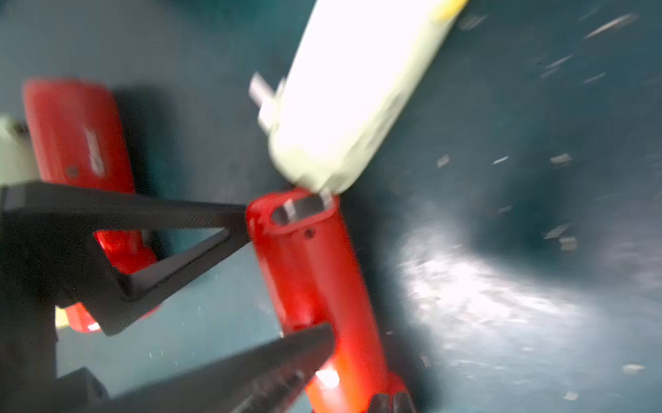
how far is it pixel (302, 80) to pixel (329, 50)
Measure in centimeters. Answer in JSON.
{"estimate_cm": 1.3}
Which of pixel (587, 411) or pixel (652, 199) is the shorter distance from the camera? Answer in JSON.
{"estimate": "pixel (652, 199)"}
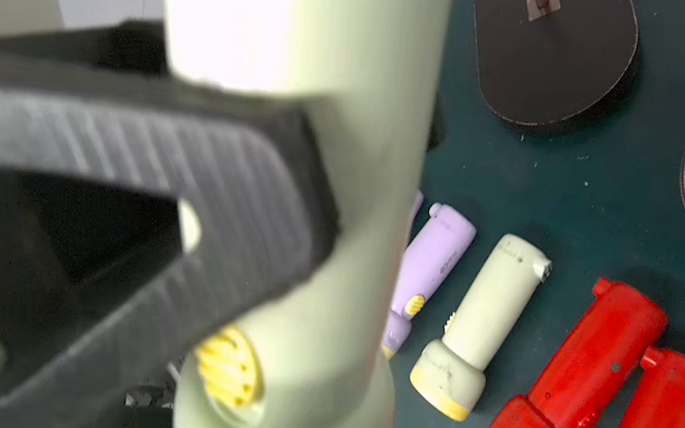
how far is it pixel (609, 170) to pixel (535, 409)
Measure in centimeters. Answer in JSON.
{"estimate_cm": 16.6}
